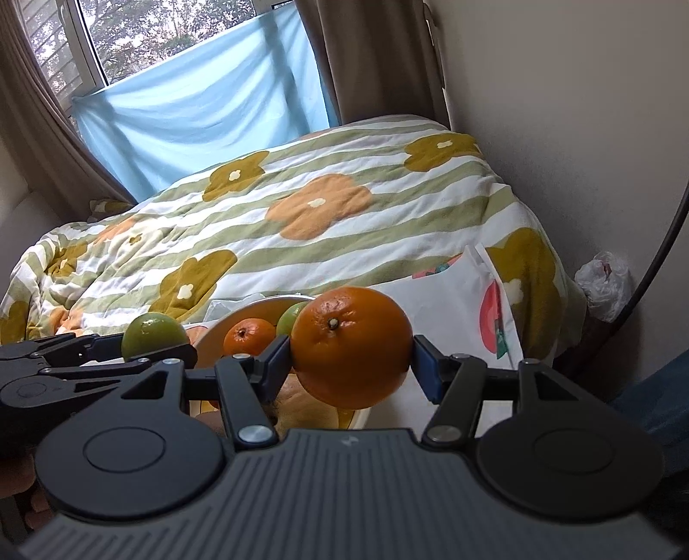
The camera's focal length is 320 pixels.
- In the real world, how wide is the large orange at (350, 341) in centimetres? Round it. Don't use digits.
- Five centimetres.
- What's the z-distance of the smaller orange at (252, 335) from the camera in centimetres? Round it. Don't use digits.
- Twenty-eight centimetres.
- How far is the large orange at (350, 341) away from the smaller orange at (252, 335) in centimetres? Round it. Don't use digits.
- Nineteen centimetres.
